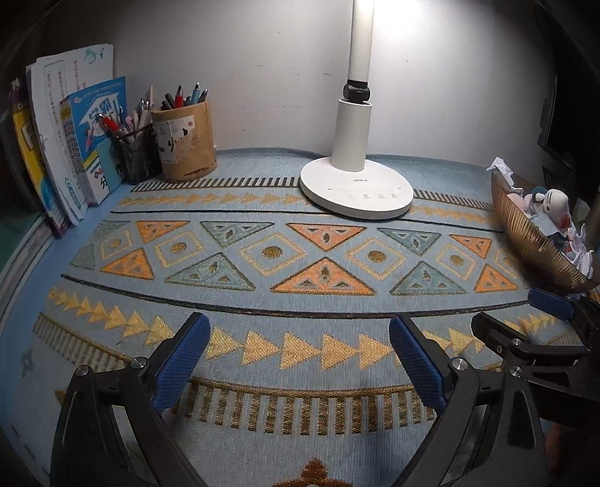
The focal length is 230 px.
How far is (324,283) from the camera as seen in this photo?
0.189 metres

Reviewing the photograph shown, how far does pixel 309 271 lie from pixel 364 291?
5.0 centimetres

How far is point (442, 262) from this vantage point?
20.8 centimetres

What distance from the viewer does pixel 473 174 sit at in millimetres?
347

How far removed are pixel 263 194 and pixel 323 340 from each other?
7.96 inches

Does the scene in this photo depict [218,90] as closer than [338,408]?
No

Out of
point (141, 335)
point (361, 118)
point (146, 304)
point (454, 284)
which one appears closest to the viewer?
point (141, 335)

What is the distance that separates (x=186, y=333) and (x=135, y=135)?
37.6cm

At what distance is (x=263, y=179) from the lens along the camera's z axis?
0.318 m

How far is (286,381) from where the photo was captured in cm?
13.0

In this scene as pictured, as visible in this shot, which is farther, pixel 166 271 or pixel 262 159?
pixel 262 159

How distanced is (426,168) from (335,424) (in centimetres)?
42.1

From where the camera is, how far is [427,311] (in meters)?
0.166

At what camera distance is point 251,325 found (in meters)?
0.160

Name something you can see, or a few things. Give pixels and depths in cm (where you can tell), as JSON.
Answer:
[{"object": "white desk lamp", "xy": [356, 187], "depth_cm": 27.4}, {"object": "patterned mat", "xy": [285, 262], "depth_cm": 20.5}, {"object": "bamboo holder", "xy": [186, 144], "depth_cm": 28.0}, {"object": "black mesh cup", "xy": [137, 154]}]

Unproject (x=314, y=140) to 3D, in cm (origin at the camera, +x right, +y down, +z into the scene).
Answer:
(2.9, -18.6, 35.8)

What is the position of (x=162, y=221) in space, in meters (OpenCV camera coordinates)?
(-0.166, -0.035, 0.248)

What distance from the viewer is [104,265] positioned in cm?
19.3
